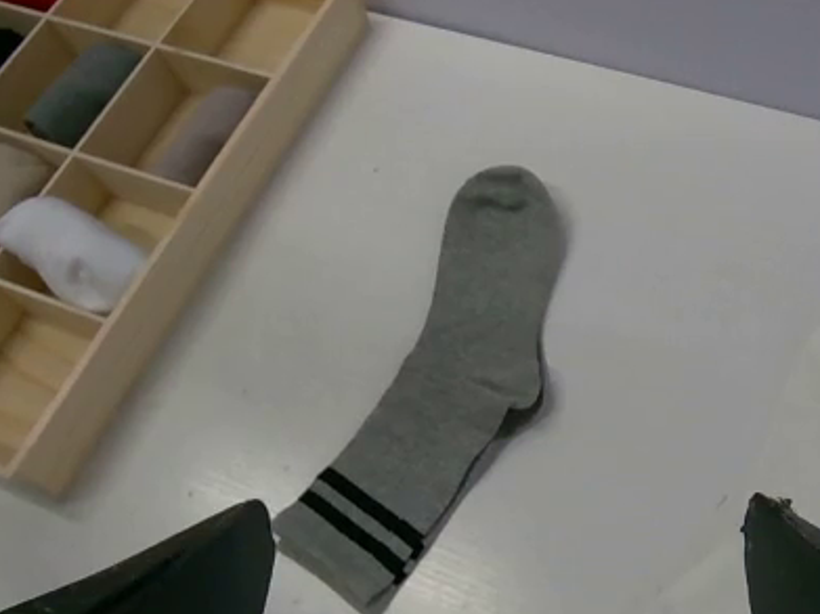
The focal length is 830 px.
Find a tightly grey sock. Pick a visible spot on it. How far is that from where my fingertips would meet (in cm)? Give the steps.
Where the fingertips would meet: pixel (503, 521), depth ~ 14.9 cm
Tightly grey sock: pixel (363, 522), depth ~ 50.0 cm
Ahead = object depth - fingertip depth = 50.0 - 14.9 = 35.1 cm
Right of the fingertips ~ -9.7 cm
Down from the fingertips ~ 4.4 cm
Distance = sqrt(ahead**2 + right**2 + down**2) = sqrt(35.1**2 + (-9.7)**2 + 4.4**2) = 36.7 cm
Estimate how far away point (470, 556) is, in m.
0.490
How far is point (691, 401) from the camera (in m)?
0.513
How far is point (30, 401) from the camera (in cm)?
56.0
